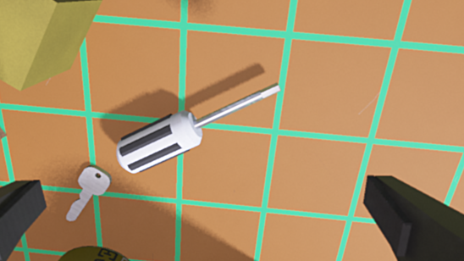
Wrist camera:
(1) Is the screwdriver at column 175, row 134 located at the right of the gripper, in this picture? (Y/N)
Solution: N.
(2) Is the point at column 407, row 154 located at the right of the gripper, in this picture? (Y/N)
Solution: Y.
(3) Is the key at column 90, row 188 located at the right of the gripper, in this picture? (Y/N)
Solution: N.
(4) Is the cube at column 21, row 21 located at the right of the gripper, in this picture? (Y/N)
Solution: N.
(5) Is the point at column 342, row 175 located at the right of the gripper, in this picture? (Y/N)
Solution: Y.
(6) Is the point at column 396, row 102 located at the right of the gripper, in this picture? (Y/N)
Solution: Y.
(7) Estimate the vertical offset, in the end effector's frame, from the end-effector axis to the cube at column 21, row 21.
Solution: 2.0 inches up.
(8) Along the approach axis only, how far from the fingertips to the screwdriver at column 175, row 134?
Solution: 2.6 inches.
